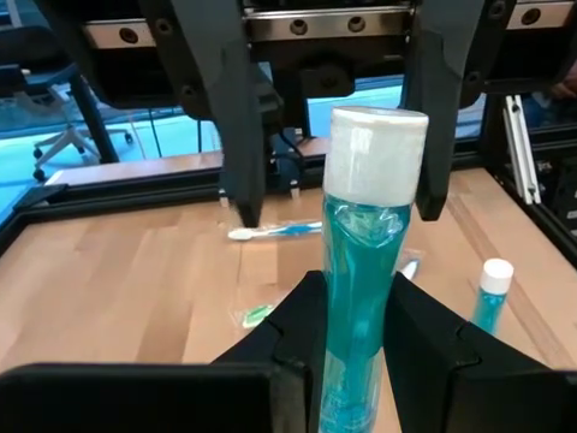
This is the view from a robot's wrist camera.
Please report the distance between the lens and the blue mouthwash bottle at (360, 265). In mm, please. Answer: 89 mm
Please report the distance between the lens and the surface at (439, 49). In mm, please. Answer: 105 mm
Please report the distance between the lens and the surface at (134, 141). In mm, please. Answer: 2832 mm
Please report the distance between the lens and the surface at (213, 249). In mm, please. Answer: 516 mm
